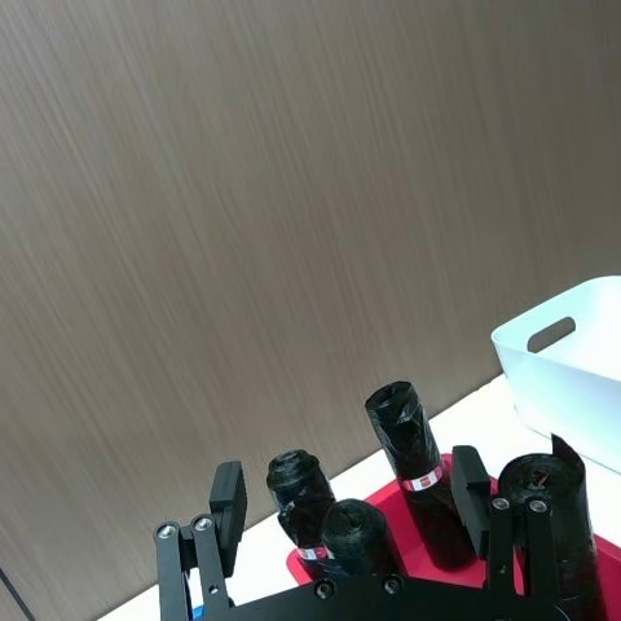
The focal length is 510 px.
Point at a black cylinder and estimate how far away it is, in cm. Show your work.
Location: (395, 408)
Endpoints: (385, 386), (457, 567)
Apparent span = √((457 − 385)² + (567 − 386)²) = 195 px
Physical span ≈ 16.2 cm
Depth = focal length × physical span ÷ apparent span = 510 × 16.2 ÷ 195 = 42.4 cm
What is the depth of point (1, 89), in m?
0.426
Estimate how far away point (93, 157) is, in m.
0.461
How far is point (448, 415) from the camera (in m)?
0.659
